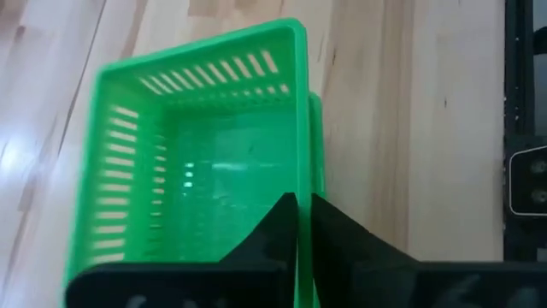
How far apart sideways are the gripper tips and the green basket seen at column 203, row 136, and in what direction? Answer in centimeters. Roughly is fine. 5 left
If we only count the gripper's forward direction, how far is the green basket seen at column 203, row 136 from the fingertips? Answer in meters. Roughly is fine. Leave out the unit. 0.07
